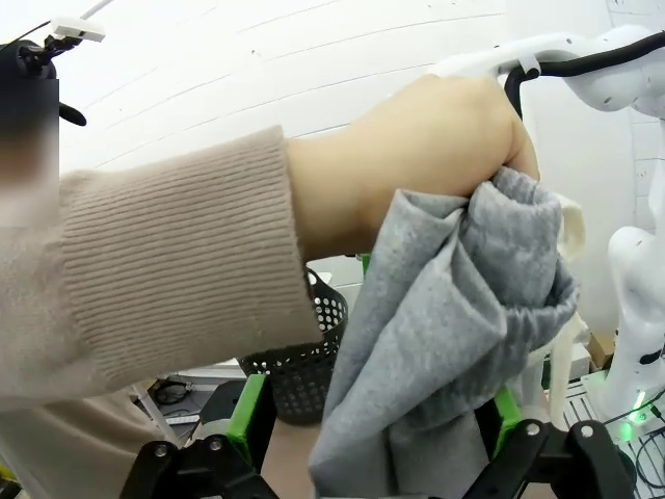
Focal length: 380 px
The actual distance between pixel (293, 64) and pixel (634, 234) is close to 5 ft.
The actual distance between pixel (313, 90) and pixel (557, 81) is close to 4 ft.
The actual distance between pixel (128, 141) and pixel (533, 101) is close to 7 ft.
